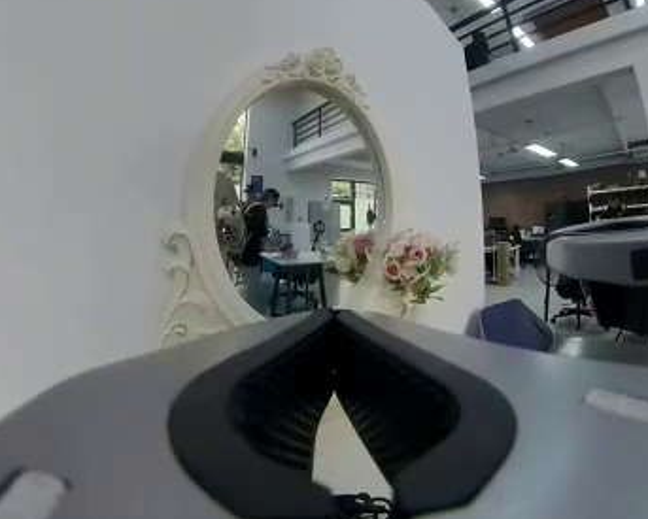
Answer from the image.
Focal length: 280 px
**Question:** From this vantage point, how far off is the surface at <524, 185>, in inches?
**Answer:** 204.9 inches.

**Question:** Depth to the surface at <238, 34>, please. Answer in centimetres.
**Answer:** 47.7 centimetres.

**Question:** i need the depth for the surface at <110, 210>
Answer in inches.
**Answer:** 16.9 inches.

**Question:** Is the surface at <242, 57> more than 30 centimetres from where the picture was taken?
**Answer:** Yes.

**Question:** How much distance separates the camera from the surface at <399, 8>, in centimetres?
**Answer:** 73.7 centimetres.

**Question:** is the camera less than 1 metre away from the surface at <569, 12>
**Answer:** No.

